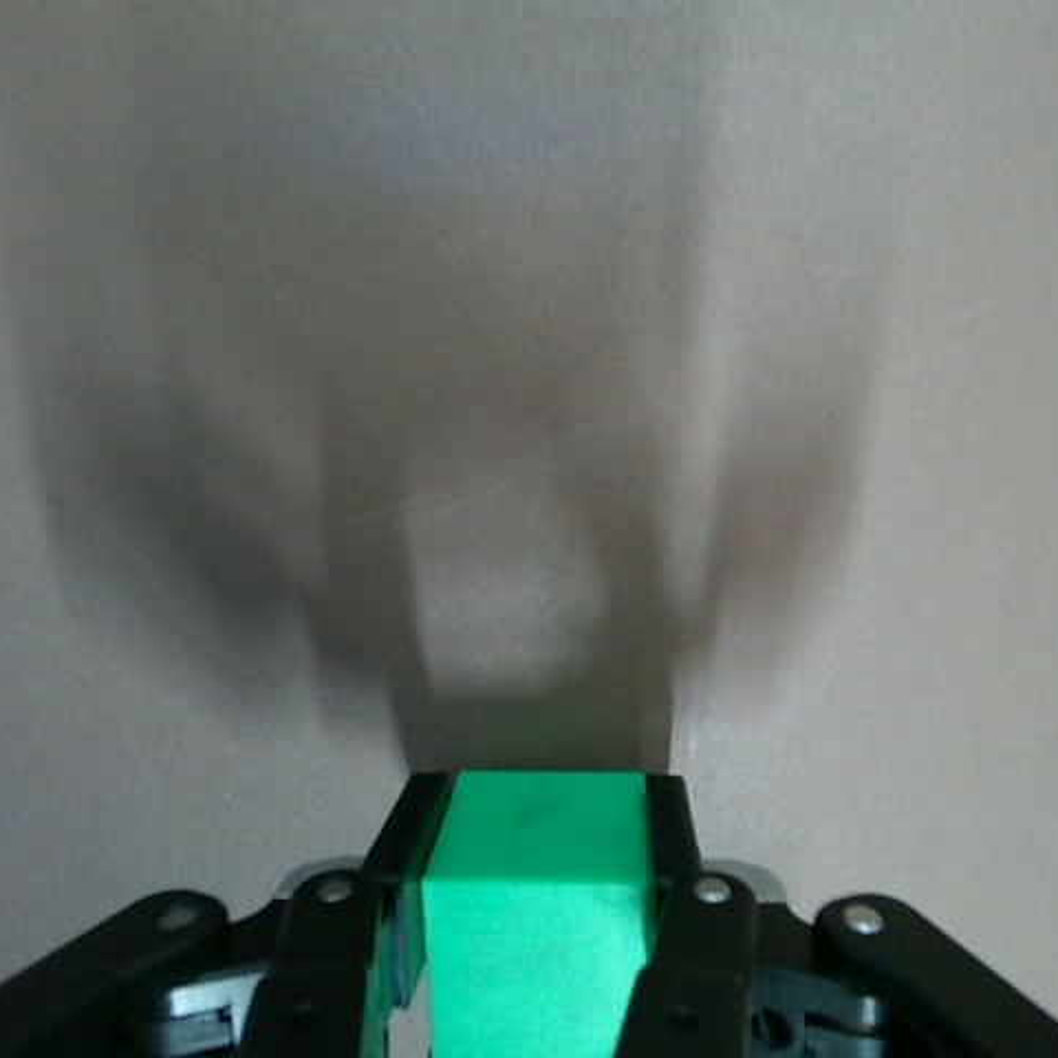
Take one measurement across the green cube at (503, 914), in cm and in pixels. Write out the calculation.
Real span: about 3.2 cm
Edge pixels: (424, 914), (649, 914)
Apparent span = 649 - 424 = 225 px
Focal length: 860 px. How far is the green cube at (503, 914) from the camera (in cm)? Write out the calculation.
Depth = focal length * real span / apparent span = 860 * 3.2 / 225 = 12.2 cm
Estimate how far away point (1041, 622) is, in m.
0.15
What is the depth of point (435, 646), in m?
0.15
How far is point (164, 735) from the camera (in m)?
0.16
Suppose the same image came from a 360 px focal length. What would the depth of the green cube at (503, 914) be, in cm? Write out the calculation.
Depth = focal length * real span / apparent span = 360 * 3.2 / 225 = 5.1 cm
